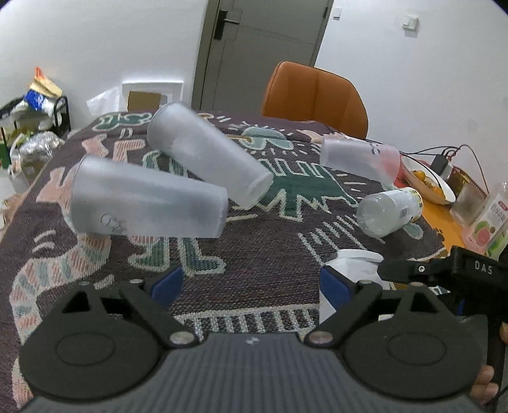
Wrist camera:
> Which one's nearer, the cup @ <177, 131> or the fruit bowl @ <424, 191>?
cup
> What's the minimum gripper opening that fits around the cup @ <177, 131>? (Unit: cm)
6.2
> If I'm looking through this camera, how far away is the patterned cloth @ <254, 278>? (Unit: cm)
22.4
